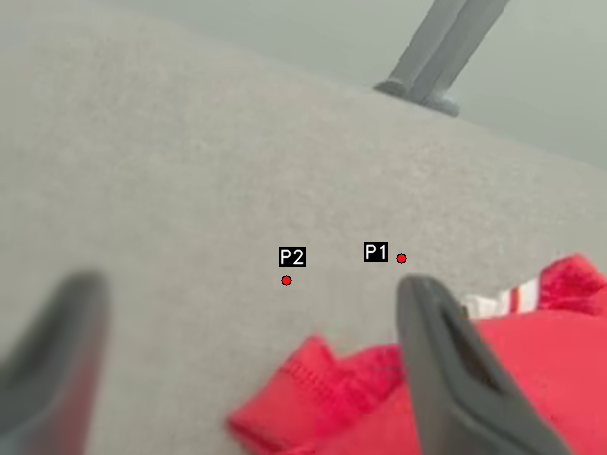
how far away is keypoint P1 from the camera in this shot around 32.8 centimeters
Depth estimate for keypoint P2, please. around 28.7 centimeters
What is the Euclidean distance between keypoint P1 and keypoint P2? around 6.6 centimeters
